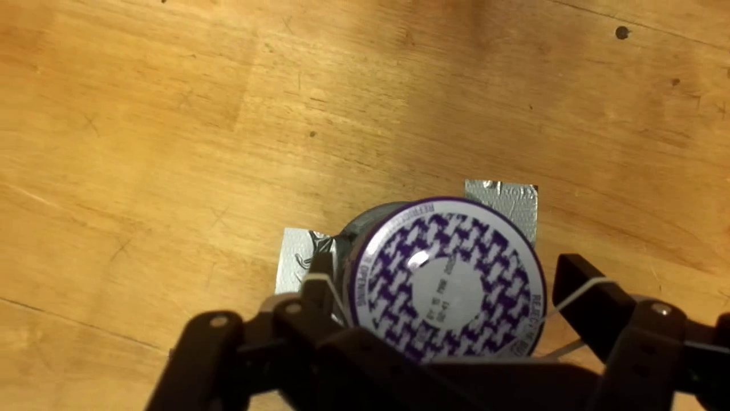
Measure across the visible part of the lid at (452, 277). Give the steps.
True span ≈ 6.6 cm
Opposite edges: (349, 284), (542, 272)
Span in pixels = √((542 - 349)² + (284 - 272)²) = 193 px
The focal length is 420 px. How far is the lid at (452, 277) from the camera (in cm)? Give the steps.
Depth = focal length × true span / span in pixels = 420 × 6.6 / 193 = 14.4 cm
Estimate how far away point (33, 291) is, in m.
0.272
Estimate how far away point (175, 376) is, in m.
0.084
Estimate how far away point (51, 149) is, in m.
0.280
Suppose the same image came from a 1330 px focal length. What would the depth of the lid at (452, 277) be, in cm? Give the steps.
Depth = focal length × true span / span in pixels = 1330 × 6.6 / 193 = 45.5 cm
